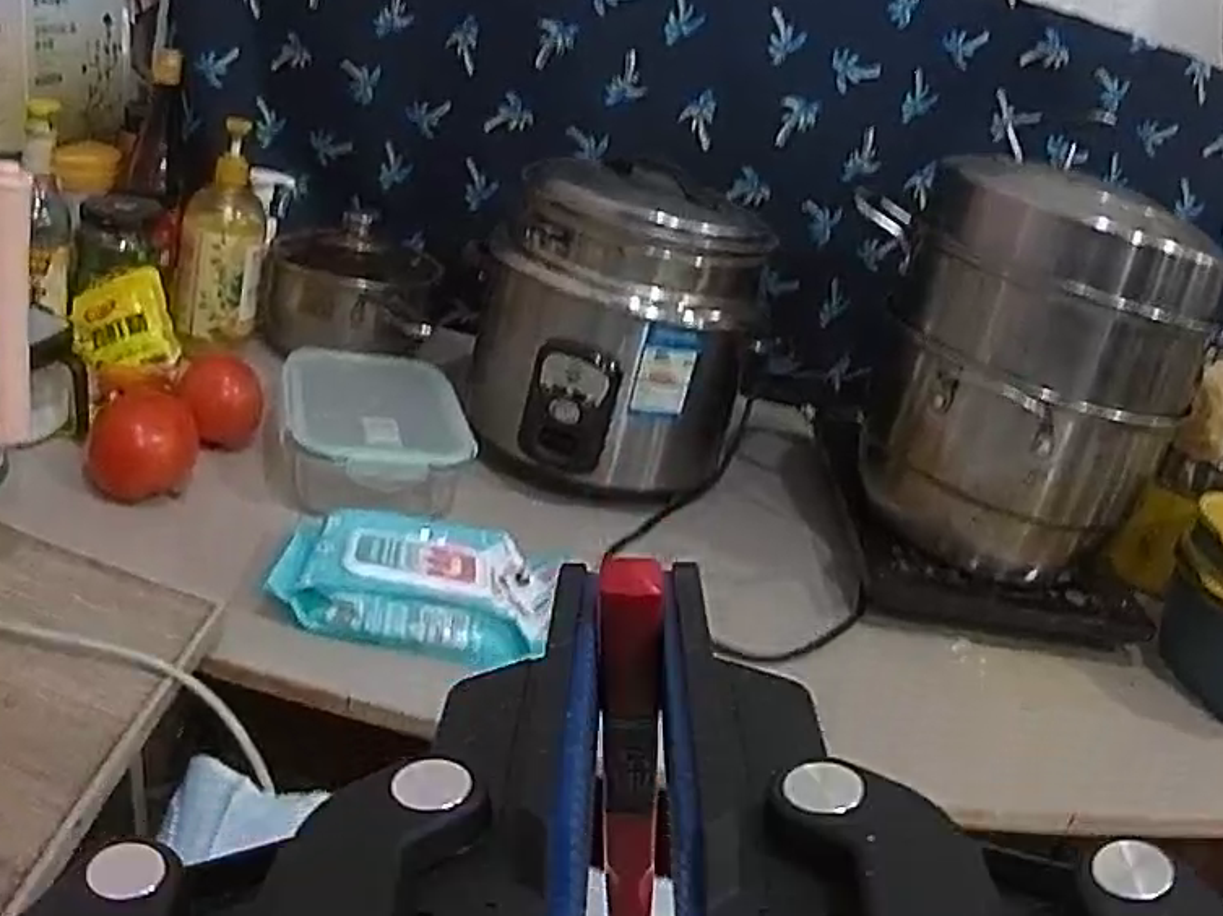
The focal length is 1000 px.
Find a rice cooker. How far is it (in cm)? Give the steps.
Pixel: (627, 333)
Endpoints: (483, 308), (750, 363)
Apparent size = √((750 − 483)² + (363 − 308)²) = 273 px
Real size ≈ 23.1 cm
Distance = focal length × real size / apparent size = 1000 × 23.1 / 273 = 84.6 cm
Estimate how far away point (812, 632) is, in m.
0.727
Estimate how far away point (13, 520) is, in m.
0.582
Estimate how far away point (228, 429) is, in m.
0.754
